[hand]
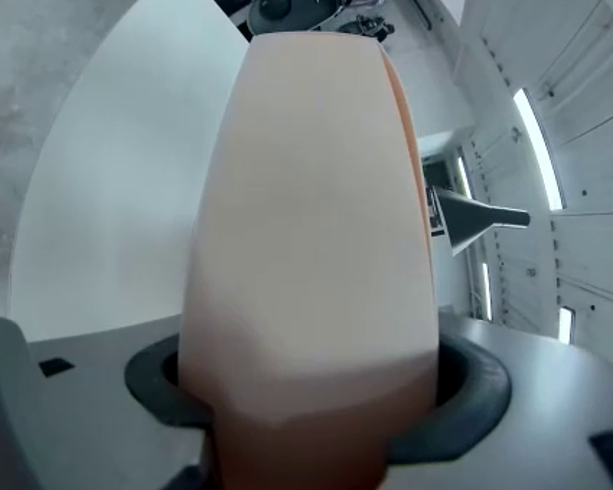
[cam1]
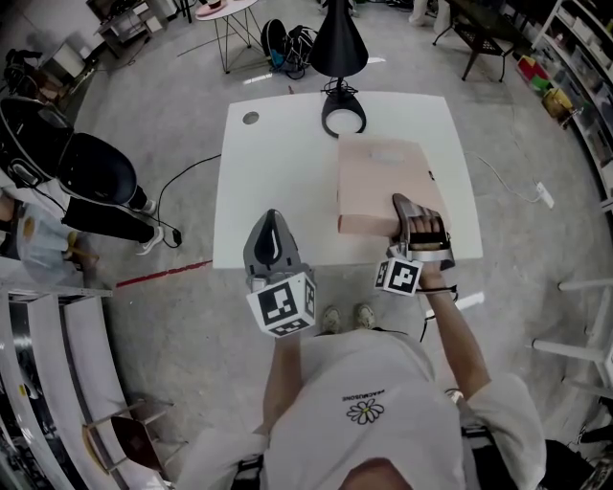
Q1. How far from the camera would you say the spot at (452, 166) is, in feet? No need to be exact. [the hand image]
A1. about 14 feet

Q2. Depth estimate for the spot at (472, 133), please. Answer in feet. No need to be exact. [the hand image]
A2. about 11 feet

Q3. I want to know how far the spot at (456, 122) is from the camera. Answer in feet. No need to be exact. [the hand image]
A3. about 10 feet

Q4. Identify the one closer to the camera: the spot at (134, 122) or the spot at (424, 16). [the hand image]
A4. the spot at (134, 122)

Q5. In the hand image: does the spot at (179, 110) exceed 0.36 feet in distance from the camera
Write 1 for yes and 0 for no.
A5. 1

